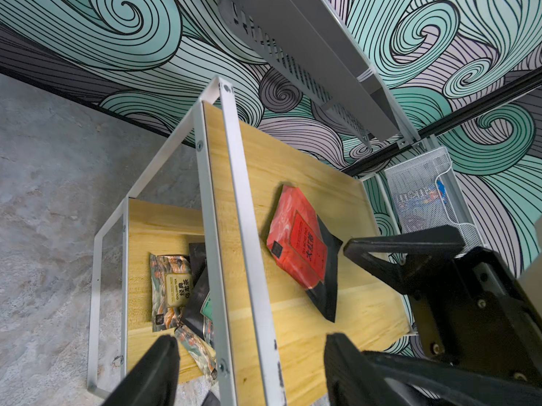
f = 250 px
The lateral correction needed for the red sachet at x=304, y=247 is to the right.
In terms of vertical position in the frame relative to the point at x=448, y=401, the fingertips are further up.
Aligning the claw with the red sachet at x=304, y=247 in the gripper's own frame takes 4.2 centimeters right and 2.9 centimeters down.
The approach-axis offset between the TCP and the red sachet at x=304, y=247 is 10.1 centimeters.
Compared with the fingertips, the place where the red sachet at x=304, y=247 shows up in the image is higher.
